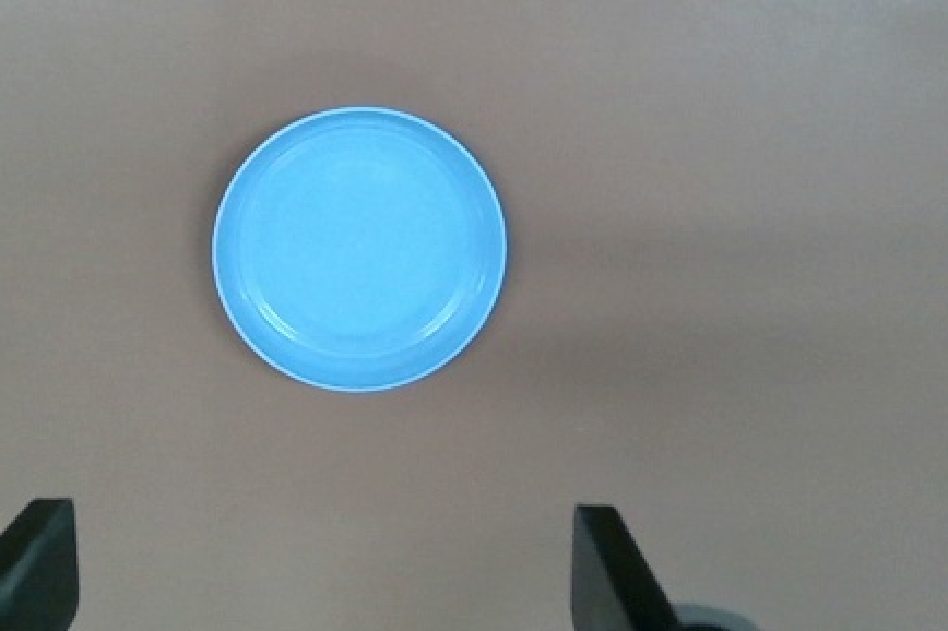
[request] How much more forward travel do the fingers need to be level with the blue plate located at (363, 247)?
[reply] About 424 mm.
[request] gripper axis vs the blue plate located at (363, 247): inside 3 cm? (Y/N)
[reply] Y
